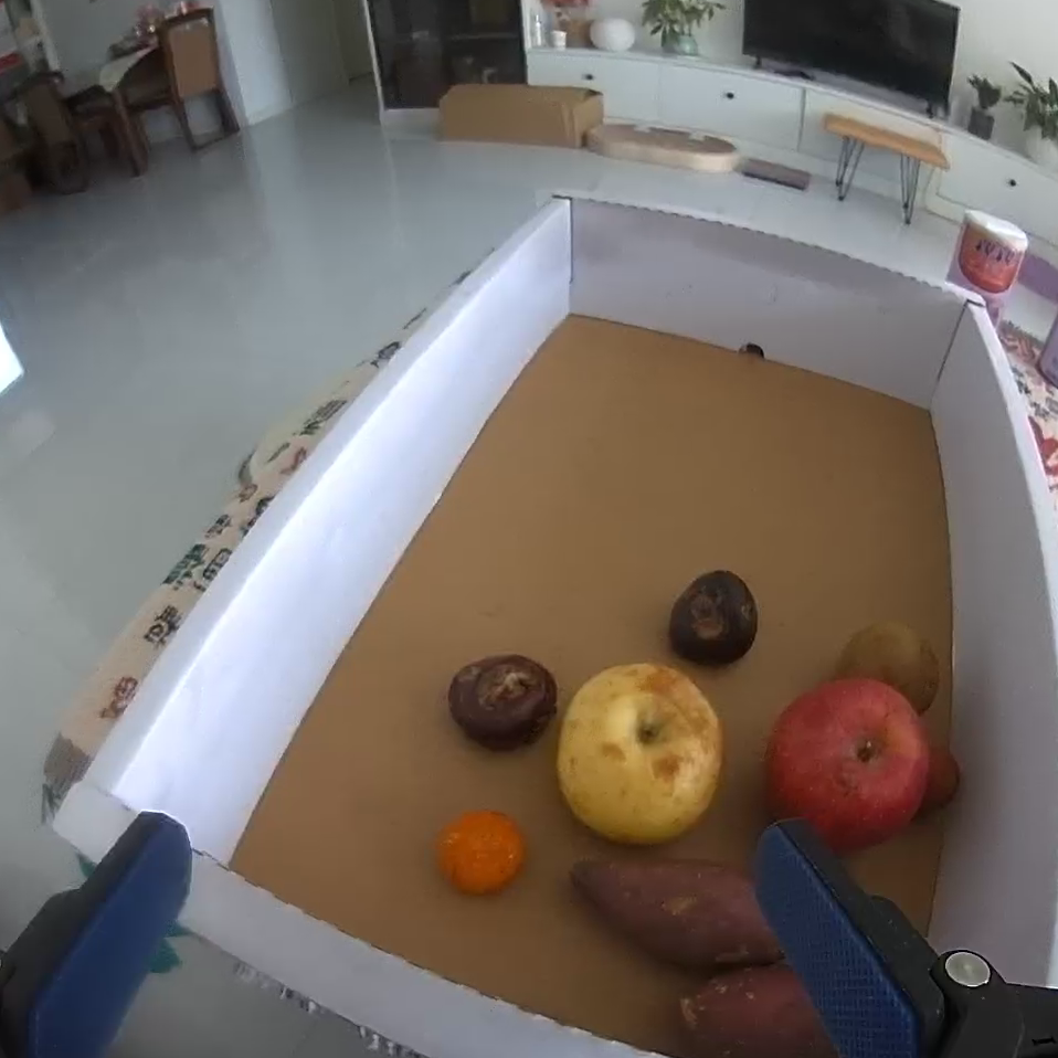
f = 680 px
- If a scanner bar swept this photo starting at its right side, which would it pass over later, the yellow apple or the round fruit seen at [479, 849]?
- The round fruit.
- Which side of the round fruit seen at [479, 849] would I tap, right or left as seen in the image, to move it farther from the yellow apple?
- Right.
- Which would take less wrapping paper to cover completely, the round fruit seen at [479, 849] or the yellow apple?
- The round fruit.
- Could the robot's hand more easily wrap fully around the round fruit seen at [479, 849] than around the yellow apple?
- Yes.
